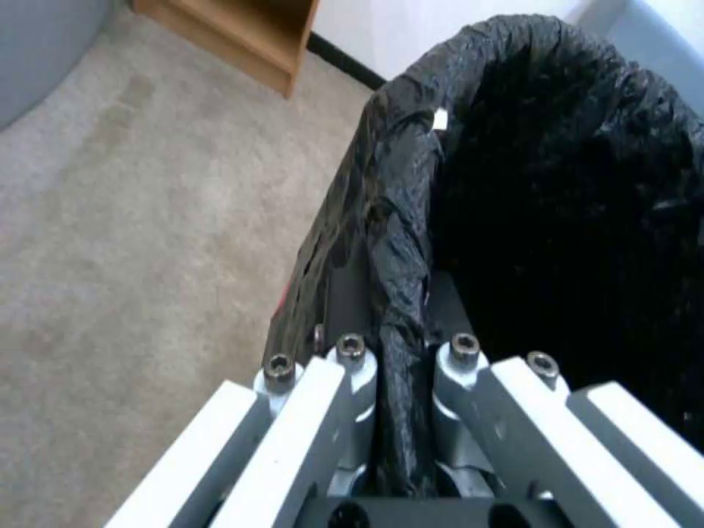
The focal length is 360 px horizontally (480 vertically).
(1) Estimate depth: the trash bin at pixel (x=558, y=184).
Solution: Roughly 19.0 centimetres
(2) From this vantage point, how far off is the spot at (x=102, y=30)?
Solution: Roughly 74.4 centimetres
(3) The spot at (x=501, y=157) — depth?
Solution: Roughly 17.6 centimetres
